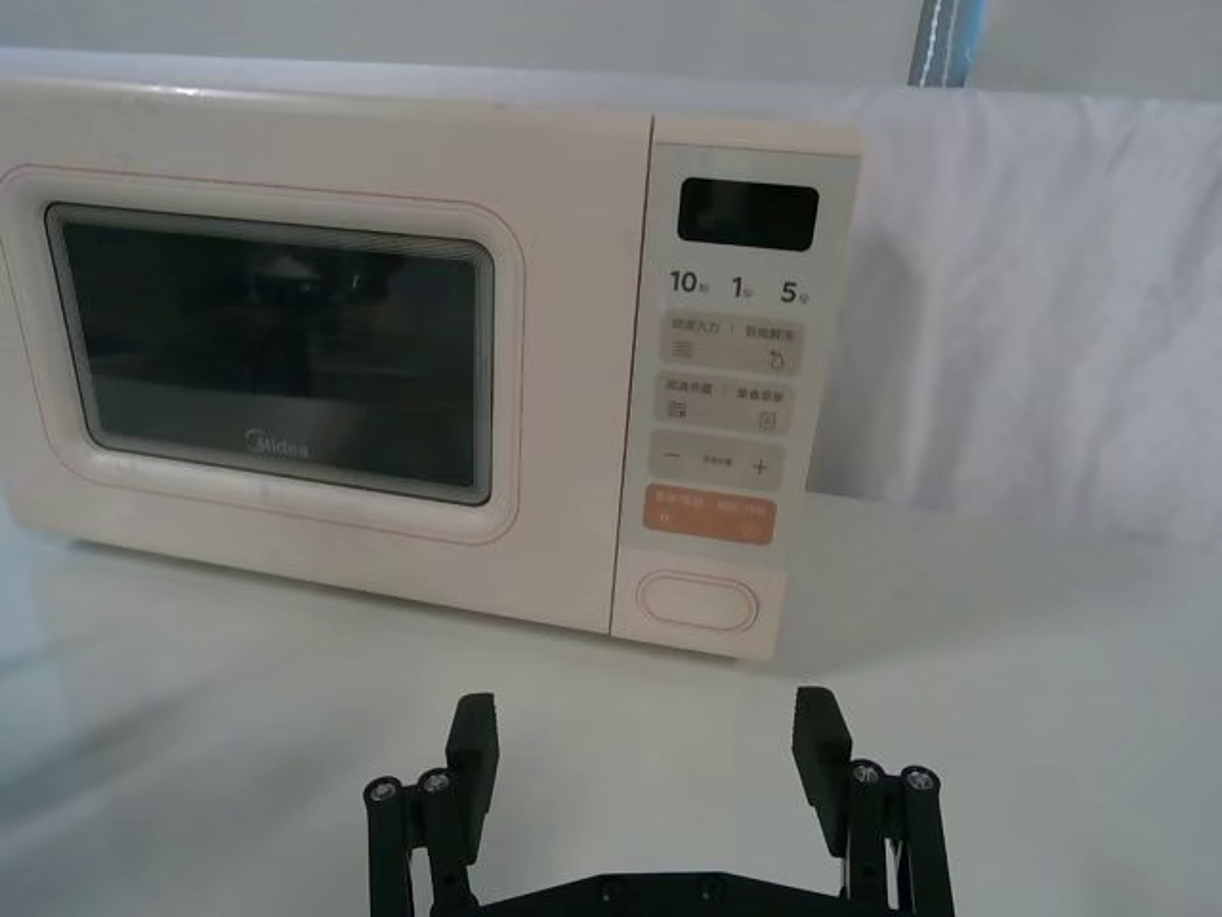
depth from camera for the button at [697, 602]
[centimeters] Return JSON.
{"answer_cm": 35.7}

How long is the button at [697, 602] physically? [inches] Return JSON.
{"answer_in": 2.3}

